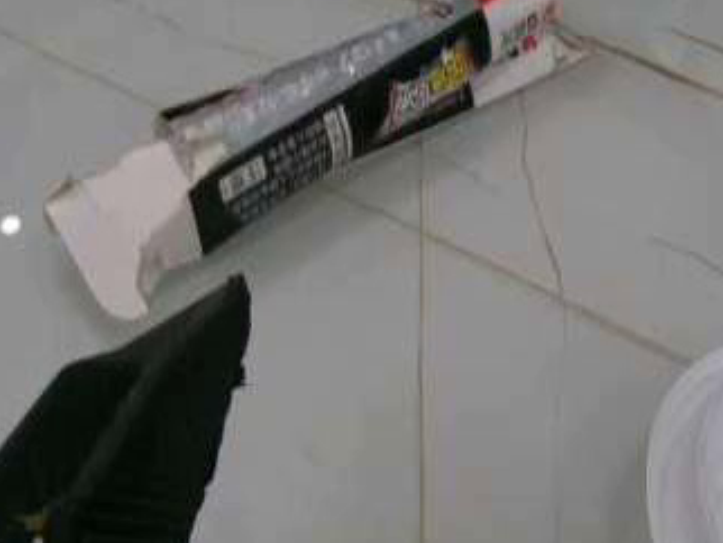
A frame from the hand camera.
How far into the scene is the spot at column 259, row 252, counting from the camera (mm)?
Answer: 246
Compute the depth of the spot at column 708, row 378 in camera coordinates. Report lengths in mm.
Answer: 178
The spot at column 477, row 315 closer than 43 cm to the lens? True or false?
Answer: True
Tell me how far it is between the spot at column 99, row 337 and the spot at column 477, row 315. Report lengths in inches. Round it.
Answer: 4
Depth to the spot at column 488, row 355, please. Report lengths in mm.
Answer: 212
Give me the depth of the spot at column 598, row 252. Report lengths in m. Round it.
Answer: 0.23
